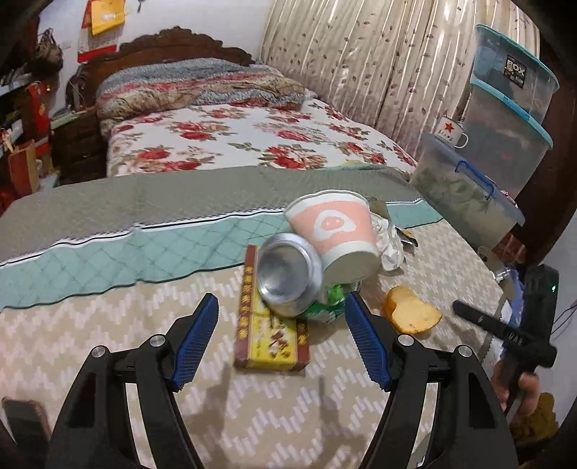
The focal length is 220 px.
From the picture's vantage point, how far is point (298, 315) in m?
0.17

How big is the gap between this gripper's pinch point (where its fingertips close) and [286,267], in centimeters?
4.7

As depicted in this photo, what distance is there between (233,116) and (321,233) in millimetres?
1036

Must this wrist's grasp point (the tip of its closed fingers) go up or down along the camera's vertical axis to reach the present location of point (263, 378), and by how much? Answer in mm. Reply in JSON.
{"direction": "down", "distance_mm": 77}

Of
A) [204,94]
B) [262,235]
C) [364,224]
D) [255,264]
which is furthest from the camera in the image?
[204,94]

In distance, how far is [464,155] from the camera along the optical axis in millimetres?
528

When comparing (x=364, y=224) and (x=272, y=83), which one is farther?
(x=272, y=83)

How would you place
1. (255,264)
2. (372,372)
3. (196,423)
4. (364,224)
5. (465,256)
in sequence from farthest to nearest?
1. (465,256)
2. (255,264)
3. (364,224)
4. (196,423)
5. (372,372)

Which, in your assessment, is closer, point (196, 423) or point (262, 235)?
point (196, 423)

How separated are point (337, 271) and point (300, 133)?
0.92m

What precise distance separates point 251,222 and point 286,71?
6.567ft

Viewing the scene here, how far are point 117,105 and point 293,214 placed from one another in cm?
116.8

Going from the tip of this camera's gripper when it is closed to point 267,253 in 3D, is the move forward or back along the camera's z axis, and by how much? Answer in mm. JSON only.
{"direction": "forward", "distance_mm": 56}

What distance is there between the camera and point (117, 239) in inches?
8.39

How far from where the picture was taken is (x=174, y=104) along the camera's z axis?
2.994 ft

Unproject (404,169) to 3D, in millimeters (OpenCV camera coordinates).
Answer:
(613, -365, 954)

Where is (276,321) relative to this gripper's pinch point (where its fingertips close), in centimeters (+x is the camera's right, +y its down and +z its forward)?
(-0.5, 3.1, 4.3)

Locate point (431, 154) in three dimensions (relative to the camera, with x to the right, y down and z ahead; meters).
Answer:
(0.500, -0.293, 0.578)

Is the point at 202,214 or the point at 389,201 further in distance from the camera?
the point at 389,201

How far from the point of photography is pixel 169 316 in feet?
0.57

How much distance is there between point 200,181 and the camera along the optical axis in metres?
0.35

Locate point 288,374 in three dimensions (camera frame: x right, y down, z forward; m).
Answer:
(0.005, 0.112, 0.163)

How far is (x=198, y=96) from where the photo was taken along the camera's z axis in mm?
994

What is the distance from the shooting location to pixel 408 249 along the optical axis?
348 mm

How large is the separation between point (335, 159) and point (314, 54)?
1338 millimetres

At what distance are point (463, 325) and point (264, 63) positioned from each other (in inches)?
99.95

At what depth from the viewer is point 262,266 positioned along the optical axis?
18.8cm
